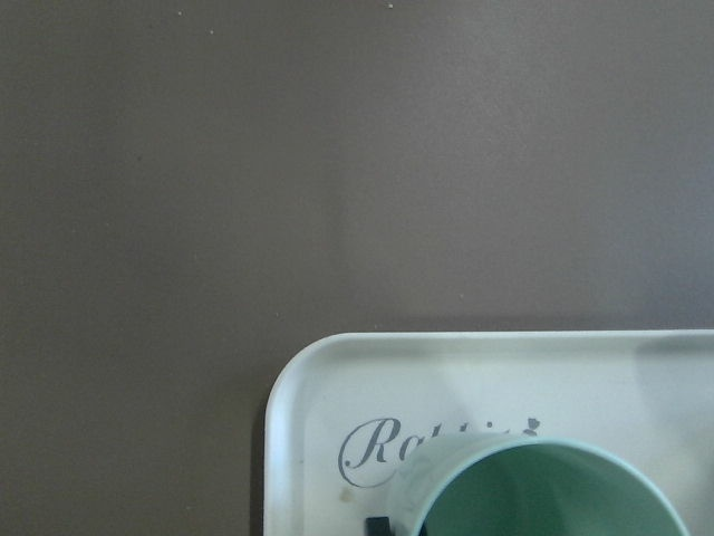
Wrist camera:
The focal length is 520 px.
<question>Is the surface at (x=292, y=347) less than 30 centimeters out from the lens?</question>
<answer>yes</answer>
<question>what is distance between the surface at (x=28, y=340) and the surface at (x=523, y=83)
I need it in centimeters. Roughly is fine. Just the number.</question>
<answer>25</answer>
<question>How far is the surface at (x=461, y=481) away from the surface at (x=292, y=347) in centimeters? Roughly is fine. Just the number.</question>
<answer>9</answer>
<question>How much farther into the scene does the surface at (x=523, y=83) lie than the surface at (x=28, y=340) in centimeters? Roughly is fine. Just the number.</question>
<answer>4</answer>
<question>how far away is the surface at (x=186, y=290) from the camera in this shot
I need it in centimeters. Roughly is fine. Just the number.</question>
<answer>22</answer>
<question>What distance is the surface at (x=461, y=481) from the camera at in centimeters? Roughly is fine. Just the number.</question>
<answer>21</answer>
